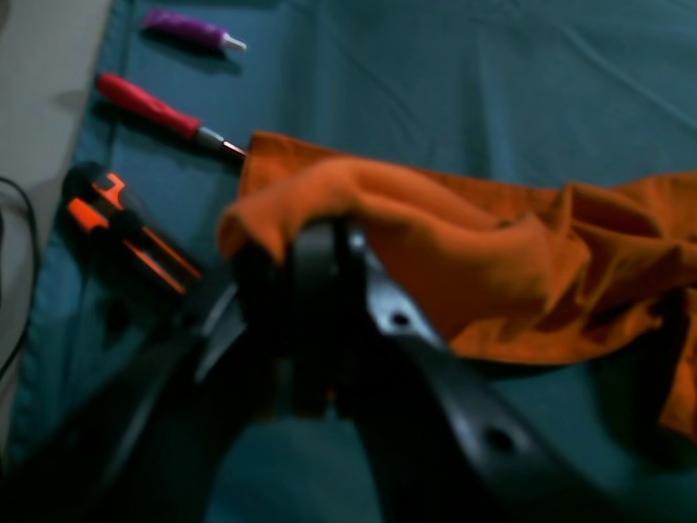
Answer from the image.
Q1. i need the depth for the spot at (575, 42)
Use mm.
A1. 445 mm from the camera.

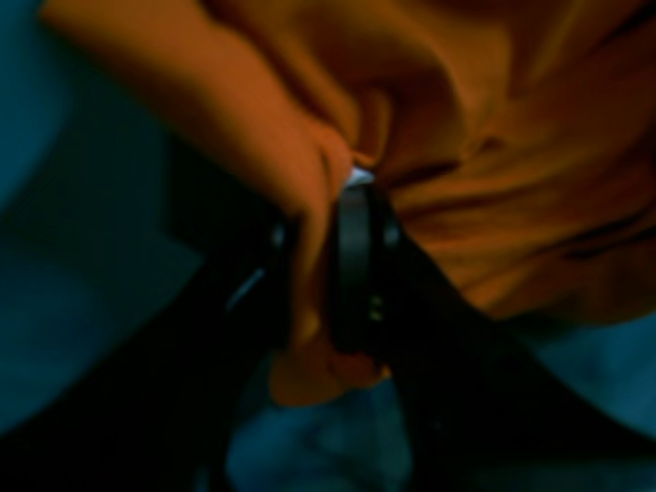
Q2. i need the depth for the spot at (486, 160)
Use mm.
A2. 123 mm from the camera.

